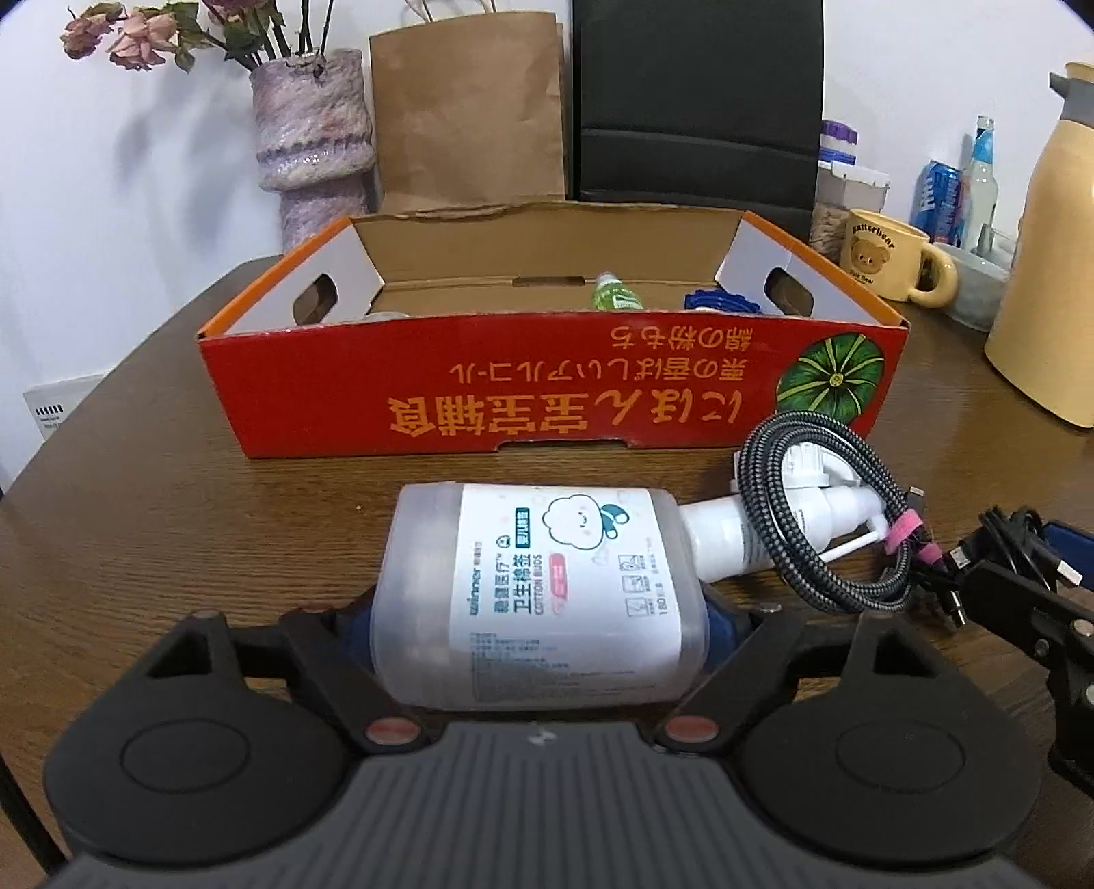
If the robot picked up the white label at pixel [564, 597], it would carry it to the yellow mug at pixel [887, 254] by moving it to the right in the frame.
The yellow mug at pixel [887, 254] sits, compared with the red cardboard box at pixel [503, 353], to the right in the photo.
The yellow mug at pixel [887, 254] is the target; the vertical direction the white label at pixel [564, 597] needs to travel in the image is up.
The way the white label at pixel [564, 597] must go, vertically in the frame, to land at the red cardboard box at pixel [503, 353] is up.
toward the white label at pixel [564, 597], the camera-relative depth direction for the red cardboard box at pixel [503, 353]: closer
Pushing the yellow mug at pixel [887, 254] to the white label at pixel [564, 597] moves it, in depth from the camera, closer
